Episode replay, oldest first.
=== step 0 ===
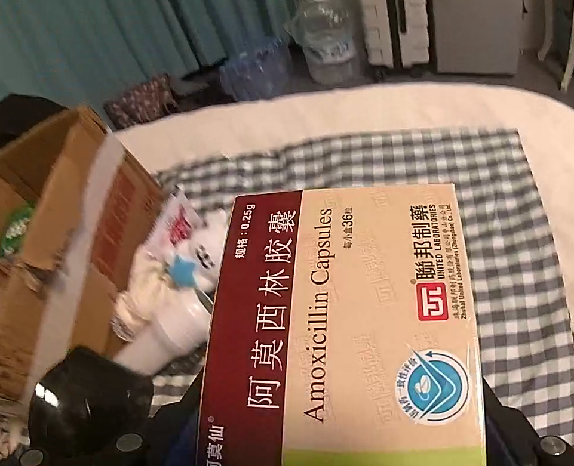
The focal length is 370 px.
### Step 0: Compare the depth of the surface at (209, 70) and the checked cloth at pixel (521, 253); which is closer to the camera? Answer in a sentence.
Looking at the surface at (209, 70) and the checked cloth at pixel (521, 253), what sits nearer the lens is the checked cloth at pixel (521, 253).

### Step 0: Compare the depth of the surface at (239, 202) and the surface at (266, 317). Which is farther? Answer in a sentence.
From the camera's viewpoint, the farther of the surface at (239, 202) and the surface at (266, 317) is the surface at (239, 202).

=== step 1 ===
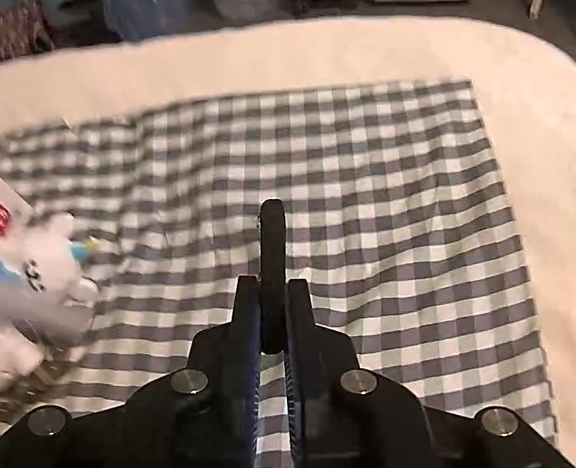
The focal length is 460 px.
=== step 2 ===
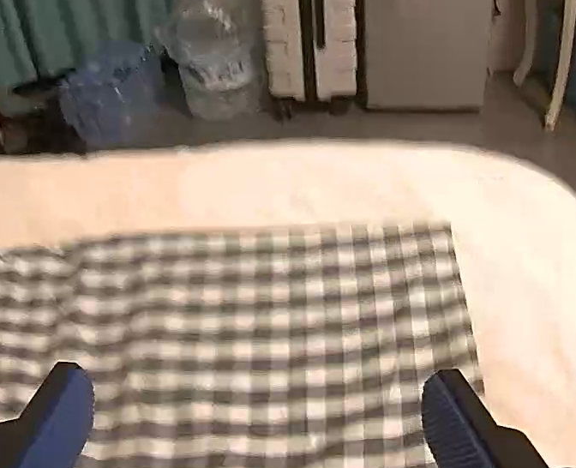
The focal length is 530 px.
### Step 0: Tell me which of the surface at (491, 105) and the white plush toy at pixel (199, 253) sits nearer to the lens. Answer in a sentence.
Of the surface at (491, 105) and the white plush toy at pixel (199, 253), the one in front from the camera's view is the white plush toy at pixel (199, 253).

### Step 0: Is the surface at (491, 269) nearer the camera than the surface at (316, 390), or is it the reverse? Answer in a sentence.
From the camera's viewpoint, the closer of the surface at (491, 269) and the surface at (316, 390) is the surface at (316, 390).

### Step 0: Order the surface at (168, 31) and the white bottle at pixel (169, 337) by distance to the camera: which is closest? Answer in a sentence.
Between the surface at (168, 31) and the white bottle at pixel (169, 337), the lens is nearest to the white bottle at pixel (169, 337).

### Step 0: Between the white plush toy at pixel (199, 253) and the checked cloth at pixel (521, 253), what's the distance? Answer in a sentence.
A straight line from the white plush toy at pixel (199, 253) to the checked cloth at pixel (521, 253) would be 26.0 cm long.

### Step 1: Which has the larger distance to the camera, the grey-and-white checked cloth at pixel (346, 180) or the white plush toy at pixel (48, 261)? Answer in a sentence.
Comparing the grey-and-white checked cloth at pixel (346, 180) with the white plush toy at pixel (48, 261), the object at greater depth is the grey-and-white checked cloth.

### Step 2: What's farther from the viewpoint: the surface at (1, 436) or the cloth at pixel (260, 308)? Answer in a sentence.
In terms of distance to the camera, between the surface at (1, 436) and the cloth at pixel (260, 308) the larger belongs to the cloth at pixel (260, 308).

